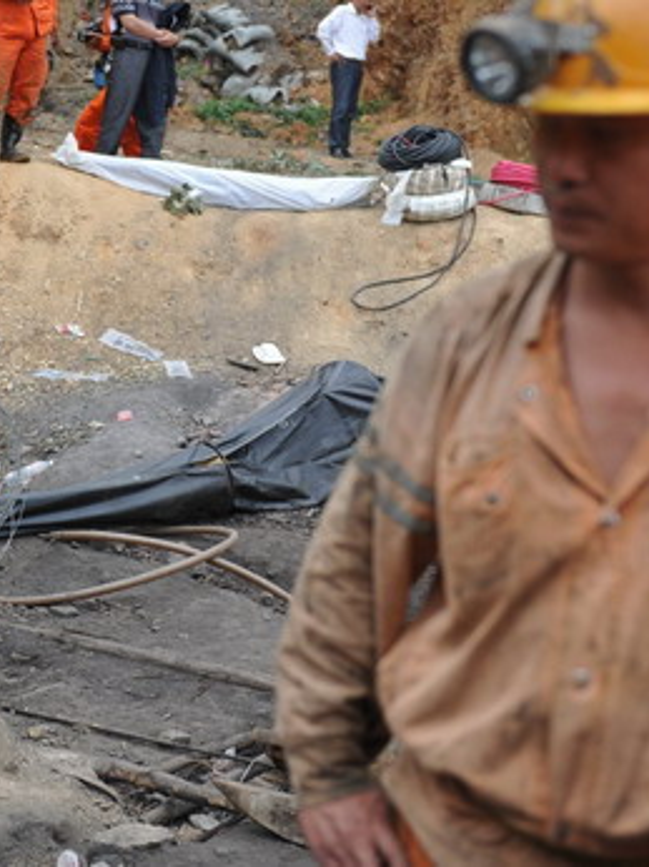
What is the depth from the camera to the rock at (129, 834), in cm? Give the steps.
Opposite edges: (92, 842), (172, 829)
Physical span across the line of sight ≈ 21.7 cm
Apparent span = √((172 - 92)² + (842 - 829)²) = 81 px
Focal length ≈ 1760 px
Depth = focal length · physical span / apparent span = 1760 · 21.7 / 81 = 471.5 cm
